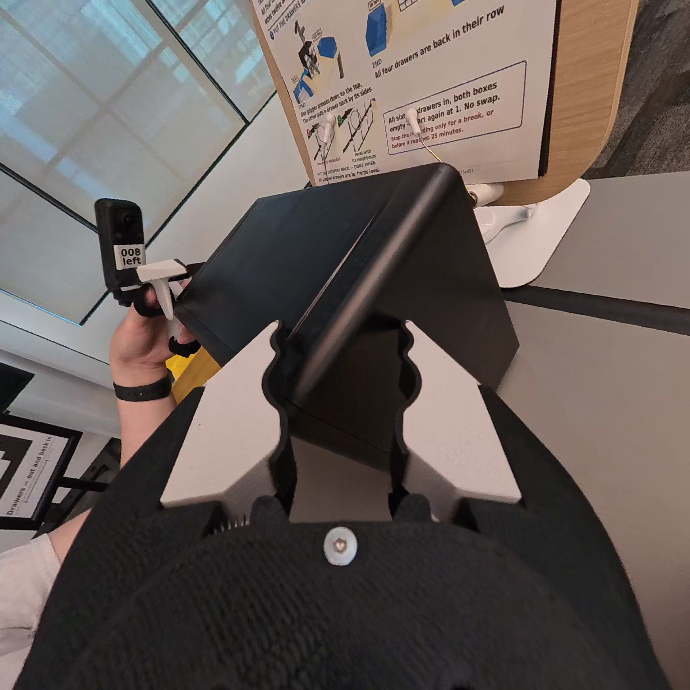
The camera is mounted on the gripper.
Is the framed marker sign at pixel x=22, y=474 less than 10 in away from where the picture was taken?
No
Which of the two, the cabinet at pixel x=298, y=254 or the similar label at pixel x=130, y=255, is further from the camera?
The similar label
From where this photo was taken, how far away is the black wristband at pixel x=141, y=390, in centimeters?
39.1 cm
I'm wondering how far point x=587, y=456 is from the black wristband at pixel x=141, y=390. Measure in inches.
19.4 in
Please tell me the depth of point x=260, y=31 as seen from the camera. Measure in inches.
12.6 in
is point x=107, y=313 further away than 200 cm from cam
Yes
